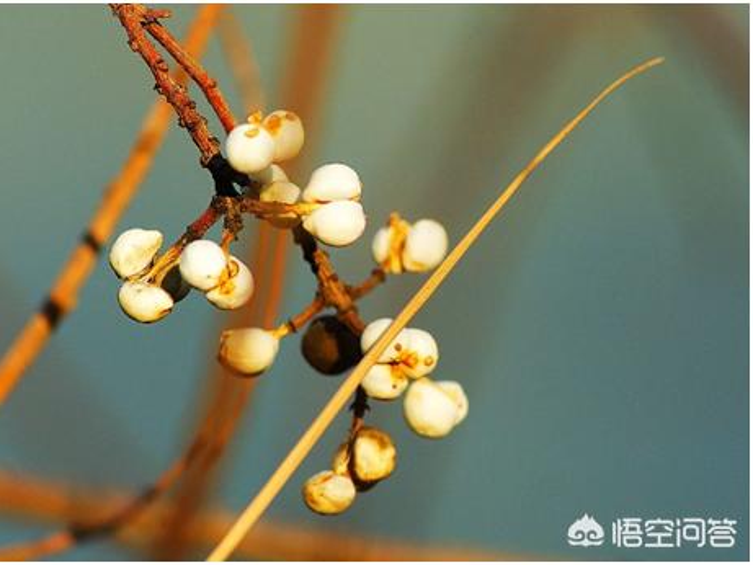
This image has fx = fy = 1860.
How long is the cluster of white seeds at (276, 186), measured along its longest visible side? Roughly is fine. Spell it out.
Answer: twenty millimetres
Which sits in front relative to the camera, the white berry at (337, 222) or the brown branch at (56, 299)?
Answer: the white berry
